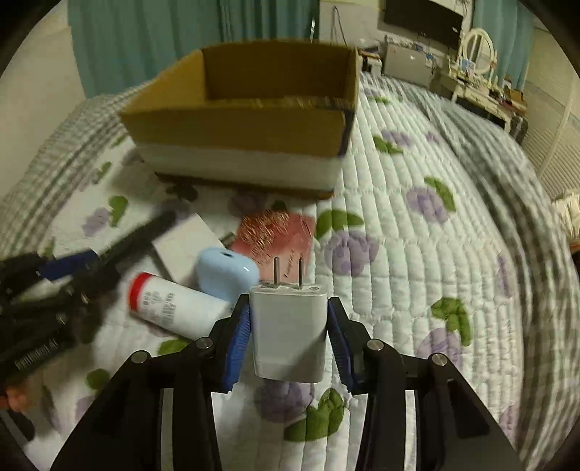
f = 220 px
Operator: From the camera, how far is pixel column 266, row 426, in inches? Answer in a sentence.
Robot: The distance from the camera to pixel column 266, row 426 is 4.5 inches.
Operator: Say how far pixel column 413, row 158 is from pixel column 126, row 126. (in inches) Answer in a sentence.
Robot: As the crow flies, pixel column 413, row 158 to pixel column 126, row 126 is 12.6 inches.
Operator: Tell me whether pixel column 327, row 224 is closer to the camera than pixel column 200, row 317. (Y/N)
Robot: N
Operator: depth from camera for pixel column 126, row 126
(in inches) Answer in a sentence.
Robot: The estimated depth of pixel column 126, row 126 from the camera is 6.1 inches.
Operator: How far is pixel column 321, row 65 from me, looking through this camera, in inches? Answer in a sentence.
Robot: The image puts pixel column 321, row 65 at a depth of 9.0 inches.
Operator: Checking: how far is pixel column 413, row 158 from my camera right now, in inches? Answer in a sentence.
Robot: In this image, the depth of pixel column 413, row 158 is roughly 9.1 inches.
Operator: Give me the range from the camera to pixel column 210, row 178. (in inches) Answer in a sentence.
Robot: The distance from the camera to pixel column 210, row 178 is 8.4 inches.
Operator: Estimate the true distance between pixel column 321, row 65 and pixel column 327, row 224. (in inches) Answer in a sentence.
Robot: The Euclidean distance from pixel column 321, row 65 to pixel column 327, row 224 measures 8.9 inches.
